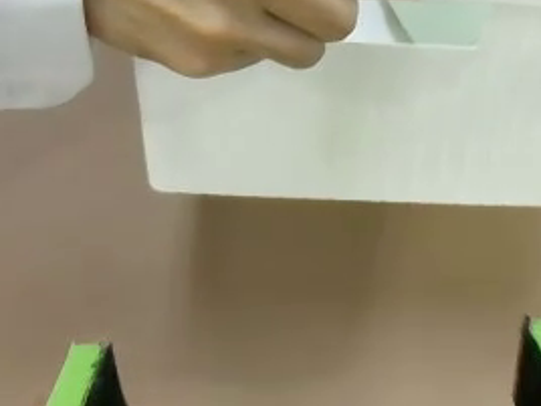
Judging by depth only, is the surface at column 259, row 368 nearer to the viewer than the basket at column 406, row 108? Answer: No
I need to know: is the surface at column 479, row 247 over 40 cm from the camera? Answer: Yes
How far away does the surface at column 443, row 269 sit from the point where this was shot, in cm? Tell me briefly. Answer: Around 54.4 cm.
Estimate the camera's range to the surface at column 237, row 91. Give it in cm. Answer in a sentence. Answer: I'd estimate 36.2 cm.
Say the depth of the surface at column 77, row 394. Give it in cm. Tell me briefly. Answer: Approximately 11.7 cm.
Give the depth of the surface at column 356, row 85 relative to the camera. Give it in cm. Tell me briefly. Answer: About 35.6 cm from the camera.
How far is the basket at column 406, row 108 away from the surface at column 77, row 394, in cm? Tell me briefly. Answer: 27.9 cm
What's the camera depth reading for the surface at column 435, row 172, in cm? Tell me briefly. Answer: Depth: 39.8 cm.
